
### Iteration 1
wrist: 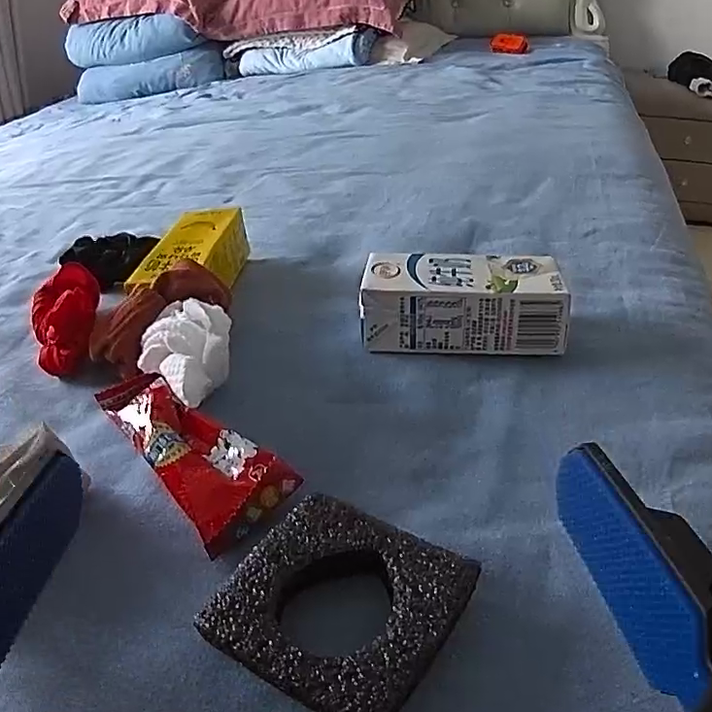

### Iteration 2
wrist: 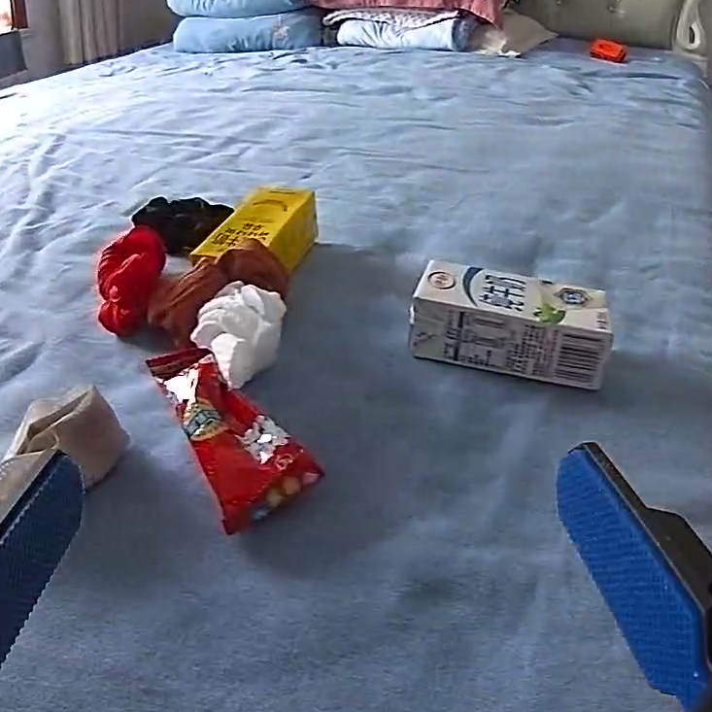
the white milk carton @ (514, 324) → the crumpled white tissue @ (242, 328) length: 13.9 centimetres
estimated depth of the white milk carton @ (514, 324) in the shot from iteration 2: 29.7 centimetres
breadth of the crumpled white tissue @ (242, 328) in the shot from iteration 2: 4.4 centimetres
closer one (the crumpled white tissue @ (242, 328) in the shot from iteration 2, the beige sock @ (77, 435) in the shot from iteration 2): the beige sock
